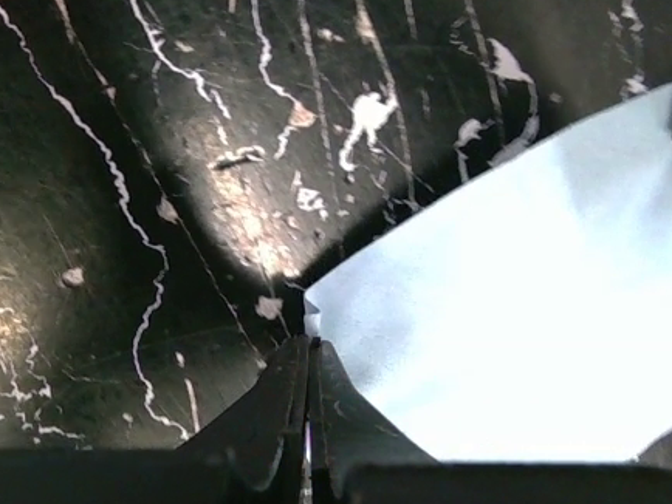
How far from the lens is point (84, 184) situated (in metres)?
0.14

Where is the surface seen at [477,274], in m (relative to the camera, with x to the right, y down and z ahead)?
(0.037, 0.006, 0.160)

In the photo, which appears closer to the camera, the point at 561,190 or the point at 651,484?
the point at 651,484

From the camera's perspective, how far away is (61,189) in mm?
135

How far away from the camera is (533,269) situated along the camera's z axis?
0.16 meters

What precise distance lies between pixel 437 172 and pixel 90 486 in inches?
5.70

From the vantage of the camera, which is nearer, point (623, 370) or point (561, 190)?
point (561, 190)

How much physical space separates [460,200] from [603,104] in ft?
0.19

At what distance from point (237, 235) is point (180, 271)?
0.66 inches

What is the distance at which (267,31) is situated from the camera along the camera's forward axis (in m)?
0.14

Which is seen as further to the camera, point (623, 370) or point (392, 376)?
point (623, 370)

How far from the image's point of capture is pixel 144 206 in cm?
14.2

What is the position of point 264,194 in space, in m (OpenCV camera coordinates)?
(-0.018, -0.014, 0.151)

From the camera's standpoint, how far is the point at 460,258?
0.16m

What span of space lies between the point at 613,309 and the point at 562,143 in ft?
0.17

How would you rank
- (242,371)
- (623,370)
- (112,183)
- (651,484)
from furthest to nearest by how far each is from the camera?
1. (623,370)
2. (242,371)
3. (112,183)
4. (651,484)

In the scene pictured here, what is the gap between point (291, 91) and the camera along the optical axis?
5.83 inches

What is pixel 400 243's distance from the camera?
0.16m

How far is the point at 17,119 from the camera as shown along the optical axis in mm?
129

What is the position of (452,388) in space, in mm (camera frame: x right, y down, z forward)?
(32, 38, 166)

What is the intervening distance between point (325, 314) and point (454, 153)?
0.185ft

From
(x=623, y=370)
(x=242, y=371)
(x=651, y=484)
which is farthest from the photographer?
(x=623, y=370)

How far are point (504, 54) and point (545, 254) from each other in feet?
0.18
